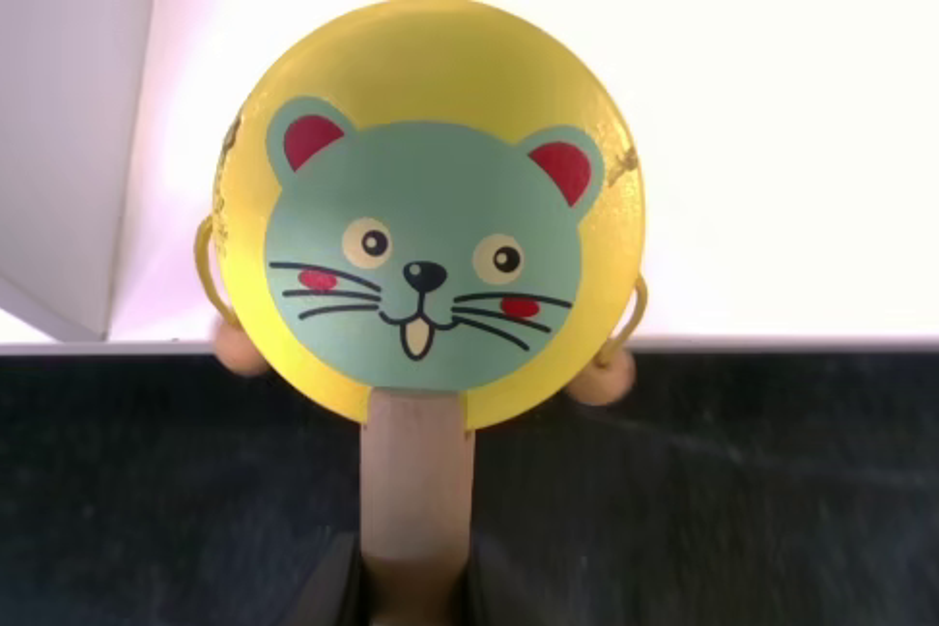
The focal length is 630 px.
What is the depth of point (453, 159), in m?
0.072
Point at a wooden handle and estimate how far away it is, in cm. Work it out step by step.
Pixel: (414, 437)
Edges: (362, 542), (468, 542)
Span in pixels = 468 - 362 = 106 px
Real span ≈ 1.4 cm
Depth = focal length · real span / span in pixels = 630 · 1.4 / 106 = 8.3 cm
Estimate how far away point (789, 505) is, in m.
0.269
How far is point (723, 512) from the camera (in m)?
0.267
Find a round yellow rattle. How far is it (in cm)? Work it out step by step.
Pixel: (424, 228)
Edges: (302, 391), (642, 234)
Span in pixels = √((642 - 302)² + (391 - 234)²) = 374 px
Real span ≈ 4.7 cm
Depth = focal length · real span / span in pixels = 630 · 4.7 / 374 = 7.9 cm
